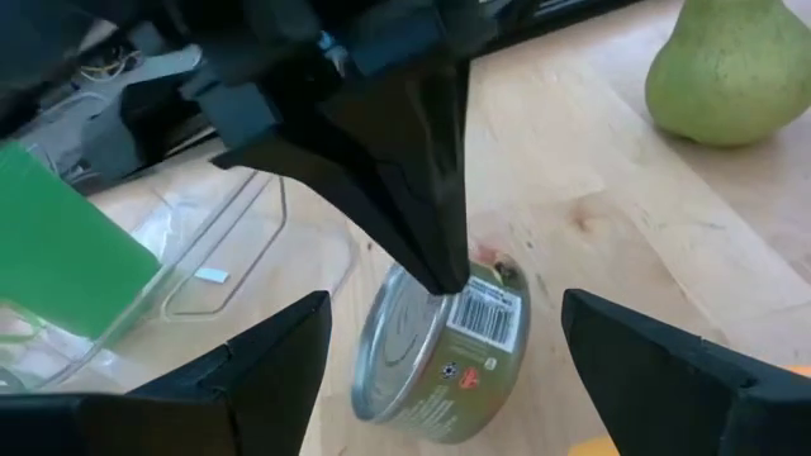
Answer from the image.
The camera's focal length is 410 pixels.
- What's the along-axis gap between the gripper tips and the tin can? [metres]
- 0.014 metres
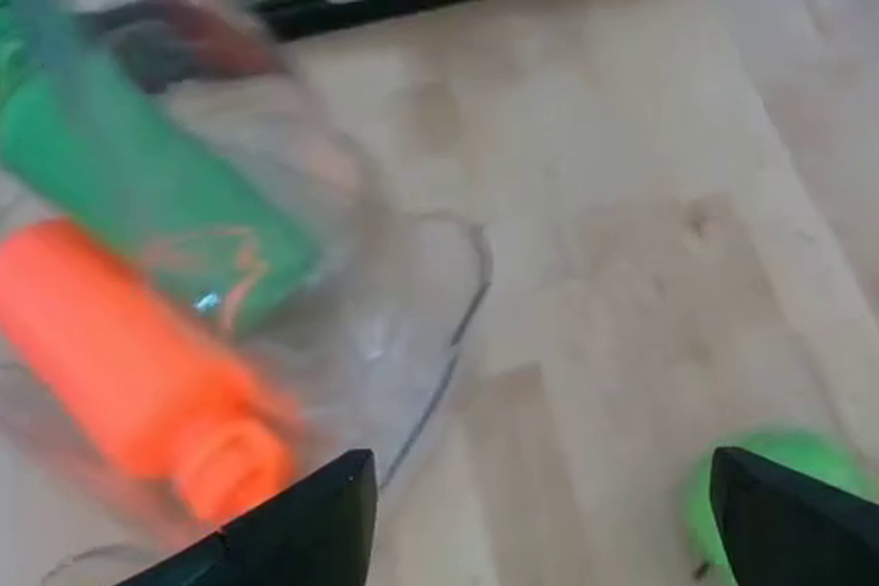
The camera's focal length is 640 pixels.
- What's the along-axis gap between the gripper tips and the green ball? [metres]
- 0.131 metres
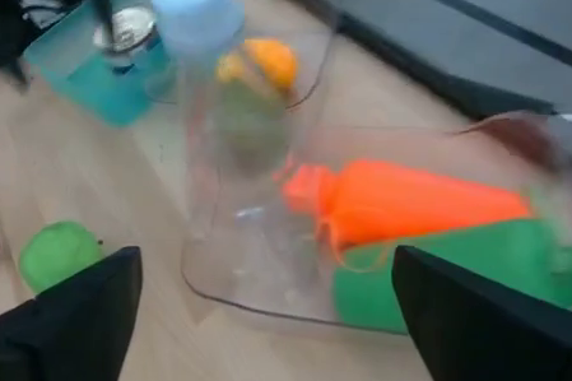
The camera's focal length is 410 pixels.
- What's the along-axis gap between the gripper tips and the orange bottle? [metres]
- 0.211 metres
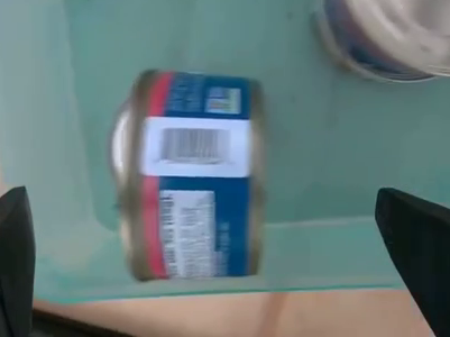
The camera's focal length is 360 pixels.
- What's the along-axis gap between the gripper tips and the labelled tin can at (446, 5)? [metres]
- 0.054 metres
